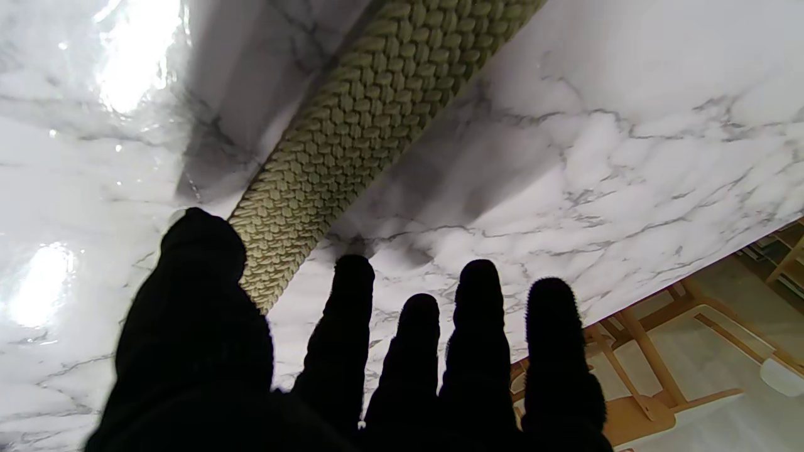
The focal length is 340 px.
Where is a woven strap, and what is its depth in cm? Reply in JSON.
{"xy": [428, 43], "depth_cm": 8.4}
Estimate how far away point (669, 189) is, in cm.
20.2
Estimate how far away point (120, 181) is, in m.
0.100
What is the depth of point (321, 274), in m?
0.168
